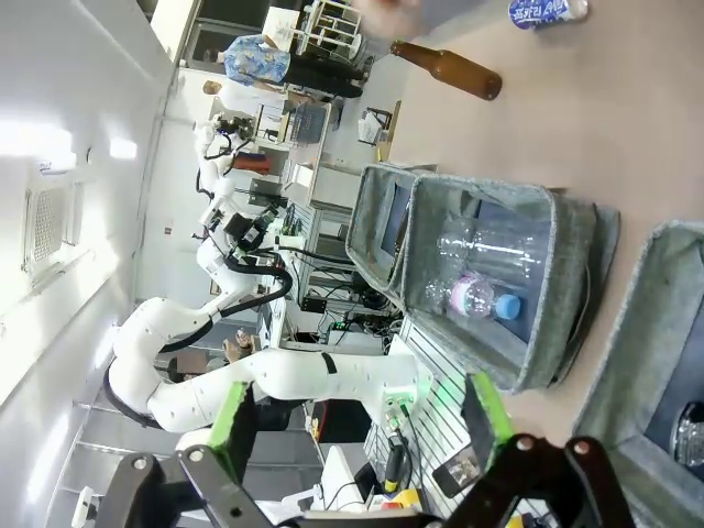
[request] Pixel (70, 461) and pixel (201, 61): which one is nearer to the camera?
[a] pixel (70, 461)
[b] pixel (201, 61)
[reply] a
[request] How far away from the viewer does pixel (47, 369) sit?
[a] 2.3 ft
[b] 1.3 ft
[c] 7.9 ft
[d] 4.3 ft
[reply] c
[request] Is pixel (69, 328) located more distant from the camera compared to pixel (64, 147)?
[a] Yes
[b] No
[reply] a
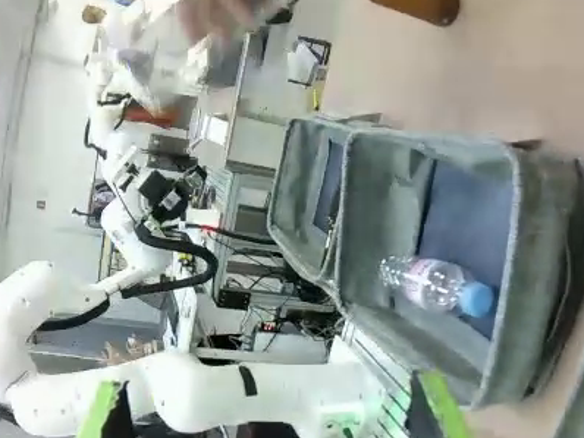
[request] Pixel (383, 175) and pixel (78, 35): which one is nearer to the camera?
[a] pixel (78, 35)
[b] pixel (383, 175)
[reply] b
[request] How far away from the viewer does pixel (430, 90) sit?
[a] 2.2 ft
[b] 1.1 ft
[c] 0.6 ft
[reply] a
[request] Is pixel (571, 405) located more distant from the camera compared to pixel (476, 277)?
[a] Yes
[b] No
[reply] b
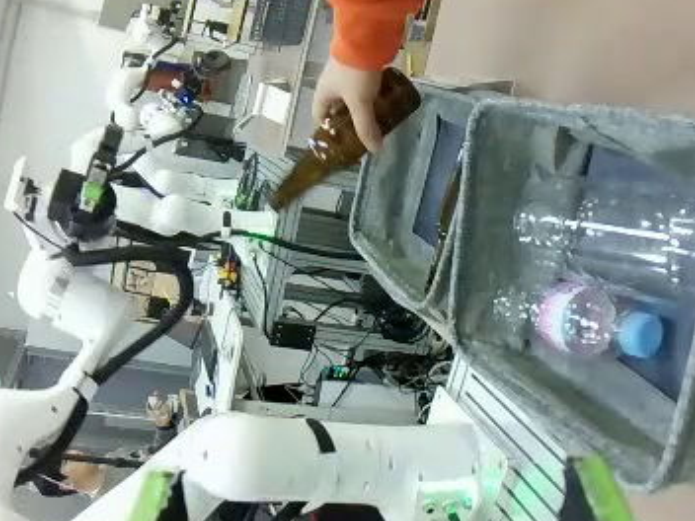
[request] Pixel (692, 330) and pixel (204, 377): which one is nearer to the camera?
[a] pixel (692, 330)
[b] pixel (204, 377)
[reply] a
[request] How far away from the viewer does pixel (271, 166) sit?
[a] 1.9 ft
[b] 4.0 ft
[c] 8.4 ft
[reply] c
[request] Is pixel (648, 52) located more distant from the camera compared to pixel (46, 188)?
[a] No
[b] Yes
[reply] a
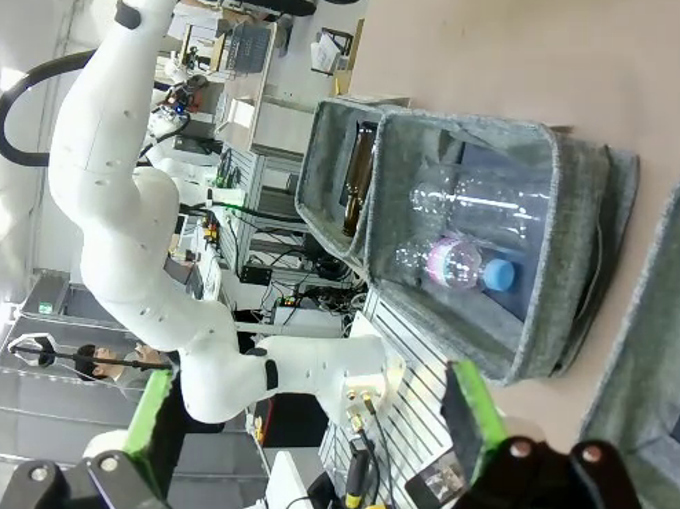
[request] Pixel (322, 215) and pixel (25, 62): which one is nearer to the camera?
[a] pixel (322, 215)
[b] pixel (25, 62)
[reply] a
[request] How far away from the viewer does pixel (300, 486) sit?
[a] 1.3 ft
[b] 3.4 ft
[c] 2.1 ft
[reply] b
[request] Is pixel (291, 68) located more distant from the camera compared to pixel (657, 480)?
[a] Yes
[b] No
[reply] a
